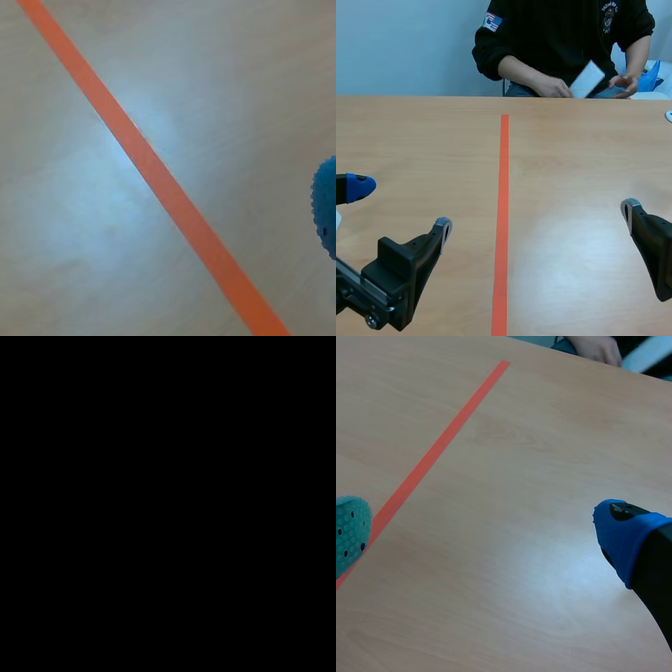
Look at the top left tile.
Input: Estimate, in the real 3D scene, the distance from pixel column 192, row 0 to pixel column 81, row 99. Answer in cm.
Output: ~15.5 cm
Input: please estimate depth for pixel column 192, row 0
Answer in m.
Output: ~0.426 m
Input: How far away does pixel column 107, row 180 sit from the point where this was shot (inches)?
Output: ~12.7 in
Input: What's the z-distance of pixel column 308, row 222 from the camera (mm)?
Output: ~329 mm
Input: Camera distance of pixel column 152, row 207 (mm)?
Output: ~318 mm
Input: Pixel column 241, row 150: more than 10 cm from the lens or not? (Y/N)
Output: Y
